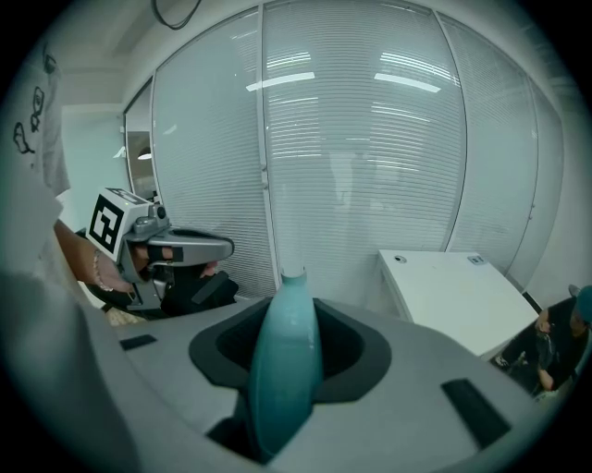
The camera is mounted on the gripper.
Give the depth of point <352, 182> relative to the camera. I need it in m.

Approximately 0.637 m.

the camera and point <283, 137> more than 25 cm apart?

Yes.

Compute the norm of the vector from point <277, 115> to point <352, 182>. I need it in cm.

Approximately 51.5 cm.

